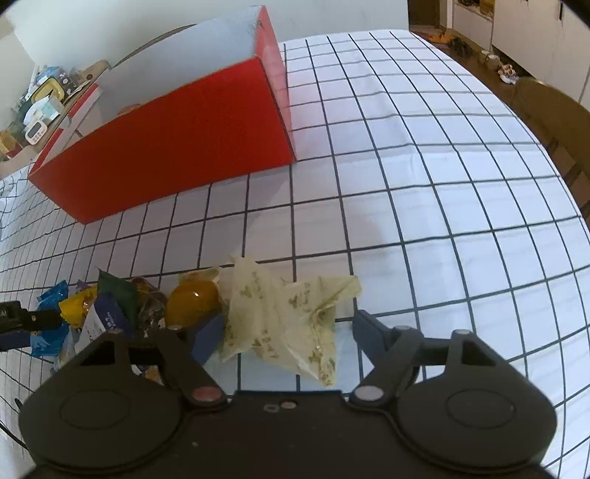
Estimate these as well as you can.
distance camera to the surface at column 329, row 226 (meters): 0.20
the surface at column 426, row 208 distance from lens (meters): 0.19
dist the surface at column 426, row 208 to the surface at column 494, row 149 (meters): 0.11
